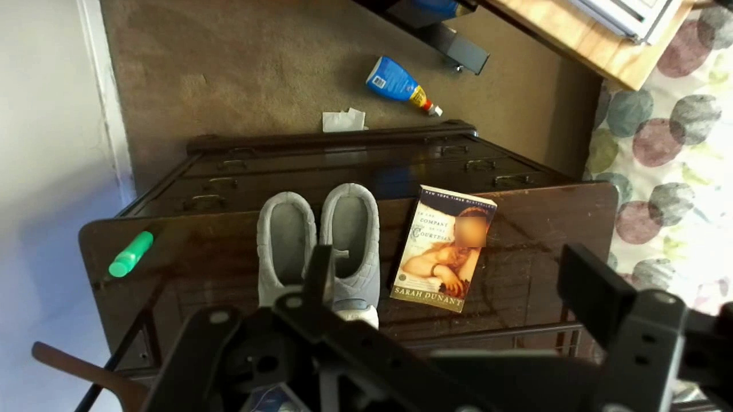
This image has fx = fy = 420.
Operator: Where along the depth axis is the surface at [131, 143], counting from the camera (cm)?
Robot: 133.7 cm
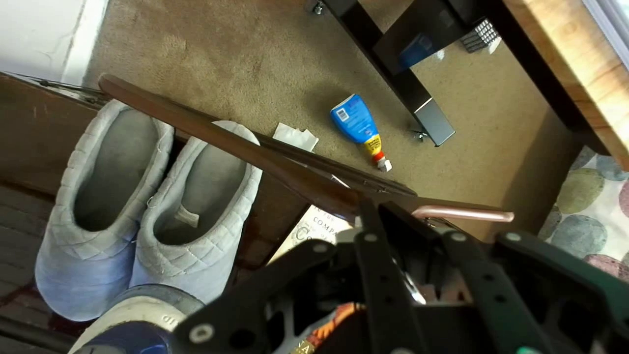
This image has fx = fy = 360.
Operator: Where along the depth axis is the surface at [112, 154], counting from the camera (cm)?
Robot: 38.6 cm
